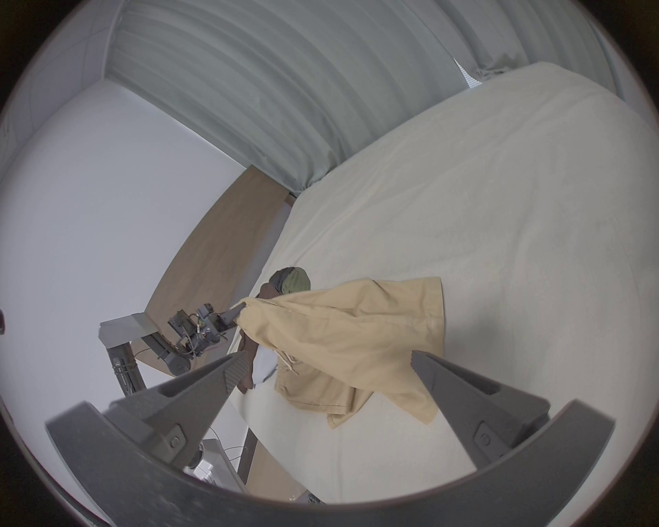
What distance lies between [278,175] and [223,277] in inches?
35.20

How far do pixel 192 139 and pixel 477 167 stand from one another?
1.753 metres

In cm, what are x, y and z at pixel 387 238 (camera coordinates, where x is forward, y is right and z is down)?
(42.9, 14.5, -6.2)

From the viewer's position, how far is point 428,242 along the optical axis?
333 millimetres

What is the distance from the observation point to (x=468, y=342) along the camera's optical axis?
0.196m

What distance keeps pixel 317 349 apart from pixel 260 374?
339 millimetres

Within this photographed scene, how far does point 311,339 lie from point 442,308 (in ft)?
0.722

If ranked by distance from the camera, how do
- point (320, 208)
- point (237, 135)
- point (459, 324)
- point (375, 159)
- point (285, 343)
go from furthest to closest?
point (237, 135), point (320, 208), point (375, 159), point (285, 343), point (459, 324)

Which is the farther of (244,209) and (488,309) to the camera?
(244,209)

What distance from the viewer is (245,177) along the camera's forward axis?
1190 mm

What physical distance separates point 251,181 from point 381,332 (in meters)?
1.383

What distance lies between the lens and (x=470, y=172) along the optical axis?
1.069 ft

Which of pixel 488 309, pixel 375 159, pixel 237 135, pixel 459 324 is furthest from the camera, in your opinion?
pixel 237 135

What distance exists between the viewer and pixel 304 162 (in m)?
1.186

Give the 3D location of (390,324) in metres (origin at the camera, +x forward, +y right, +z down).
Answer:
(0.247, 0.089, 0.089)

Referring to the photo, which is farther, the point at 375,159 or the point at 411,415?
the point at 375,159

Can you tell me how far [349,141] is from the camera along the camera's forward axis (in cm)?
100.1

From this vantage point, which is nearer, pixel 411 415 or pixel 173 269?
pixel 411 415

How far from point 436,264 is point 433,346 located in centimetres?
15.1

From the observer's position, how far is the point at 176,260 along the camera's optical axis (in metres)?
0.794

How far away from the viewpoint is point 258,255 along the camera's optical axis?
1129 mm

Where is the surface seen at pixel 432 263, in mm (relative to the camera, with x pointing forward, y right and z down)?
(303, 192, -1)

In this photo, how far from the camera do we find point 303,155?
114.2 centimetres
